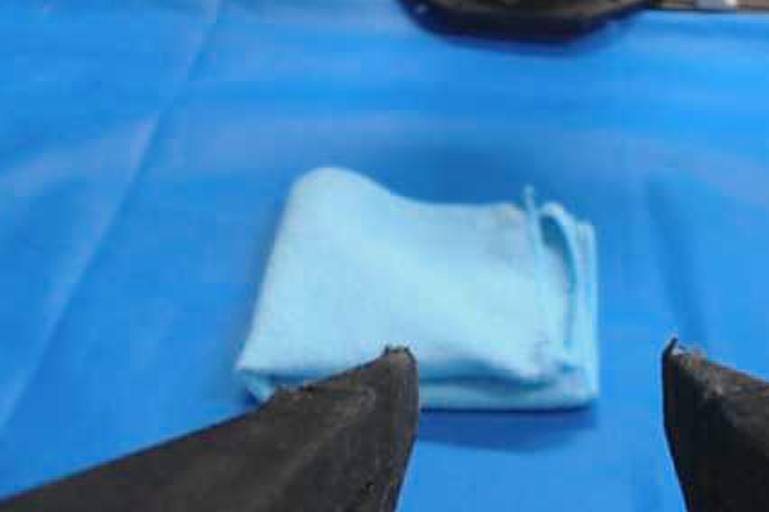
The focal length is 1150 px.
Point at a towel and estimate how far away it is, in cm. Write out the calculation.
Location: (484, 287)
Endpoints: (263, 282), (596, 299)
Span in the image = √((596 − 263)² + (299 − 282)²) = 333 px
Physical span ≈ 15.2 cm
Depth = focal length × physical span / span in the image = 1150 × 15.2 / 333 = 52.5 cm
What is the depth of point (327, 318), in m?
0.482
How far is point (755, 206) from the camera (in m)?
0.620
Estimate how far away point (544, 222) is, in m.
0.567
